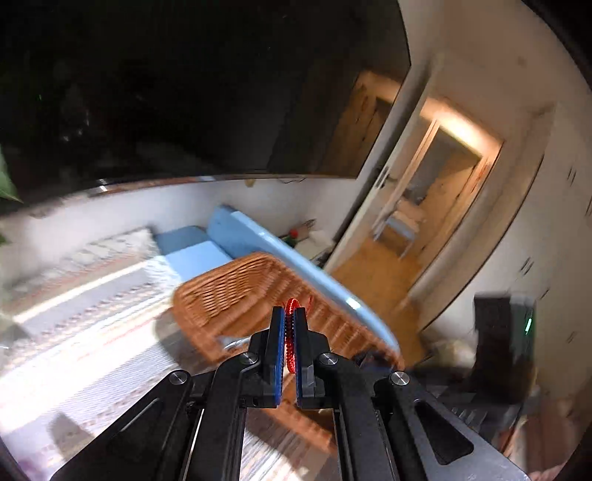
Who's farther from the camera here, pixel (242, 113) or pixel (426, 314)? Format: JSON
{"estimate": "pixel (426, 314)"}
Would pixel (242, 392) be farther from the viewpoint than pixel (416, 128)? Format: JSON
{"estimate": false}
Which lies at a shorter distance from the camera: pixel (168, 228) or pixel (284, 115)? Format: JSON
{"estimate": "pixel (284, 115)"}
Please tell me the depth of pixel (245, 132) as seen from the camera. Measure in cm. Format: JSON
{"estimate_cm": 26.0}
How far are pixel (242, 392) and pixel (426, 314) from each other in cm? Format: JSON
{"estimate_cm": 227.6}
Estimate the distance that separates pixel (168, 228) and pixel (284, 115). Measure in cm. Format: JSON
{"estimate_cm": 28.6}
